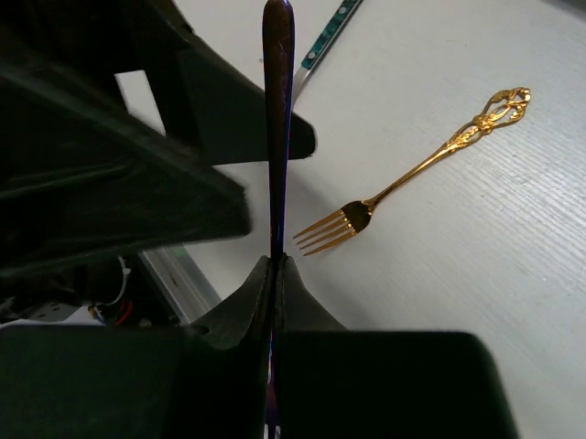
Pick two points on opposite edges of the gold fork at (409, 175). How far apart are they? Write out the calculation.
True span ≈ 20.9 cm
Opposite edges: (304, 249), (529, 91)
Span in pixels = √((529 − 304)² + (249 − 91)²) = 275 px
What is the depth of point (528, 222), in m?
0.245
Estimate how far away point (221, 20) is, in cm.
40.2
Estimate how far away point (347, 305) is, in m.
0.302
